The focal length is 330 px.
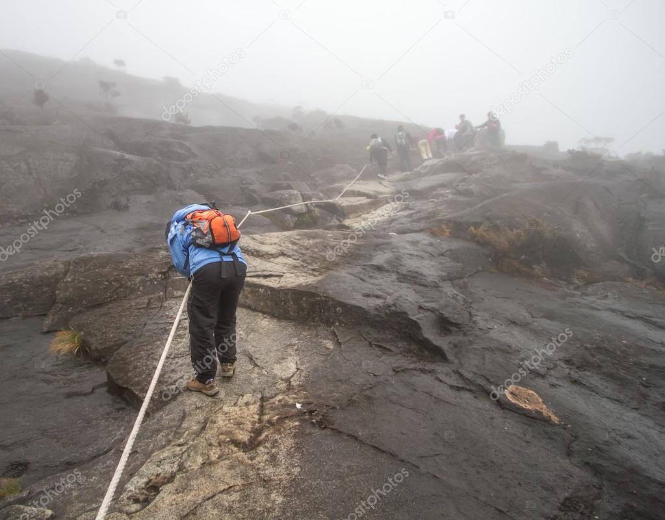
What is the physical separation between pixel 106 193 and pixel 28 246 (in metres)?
4.52

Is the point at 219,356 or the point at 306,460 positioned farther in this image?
the point at 219,356

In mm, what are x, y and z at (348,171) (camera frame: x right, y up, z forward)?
(1034, 5607, 21188)

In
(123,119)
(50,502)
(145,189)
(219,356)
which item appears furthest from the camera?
(123,119)

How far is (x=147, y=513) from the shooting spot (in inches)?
115

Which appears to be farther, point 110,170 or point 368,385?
point 110,170

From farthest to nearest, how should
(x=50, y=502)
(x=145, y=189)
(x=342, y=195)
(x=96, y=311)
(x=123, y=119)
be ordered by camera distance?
1. (x=123, y=119)
2. (x=342, y=195)
3. (x=145, y=189)
4. (x=96, y=311)
5. (x=50, y=502)

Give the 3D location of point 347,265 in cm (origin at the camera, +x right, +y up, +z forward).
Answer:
(36, -13, 802)

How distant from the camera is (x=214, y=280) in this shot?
4121 mm

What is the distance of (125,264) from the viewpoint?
22.4 feet

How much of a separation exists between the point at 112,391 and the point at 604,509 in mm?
5982

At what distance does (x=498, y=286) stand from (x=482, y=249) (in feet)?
5.03

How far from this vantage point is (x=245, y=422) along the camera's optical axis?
3994mm

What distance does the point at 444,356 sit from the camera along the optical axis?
210 inches

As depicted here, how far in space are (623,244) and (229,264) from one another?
12177 mm

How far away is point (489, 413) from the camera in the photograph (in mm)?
4262

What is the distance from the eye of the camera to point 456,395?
179 inches

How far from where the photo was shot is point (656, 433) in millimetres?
4043

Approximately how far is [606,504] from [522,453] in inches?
29.2

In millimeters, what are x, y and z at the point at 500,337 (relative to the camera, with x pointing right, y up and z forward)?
(2980, -1369, 5914)

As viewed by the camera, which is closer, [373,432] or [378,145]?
[373,432]

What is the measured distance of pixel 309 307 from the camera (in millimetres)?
6324

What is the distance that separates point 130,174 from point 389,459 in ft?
47.9
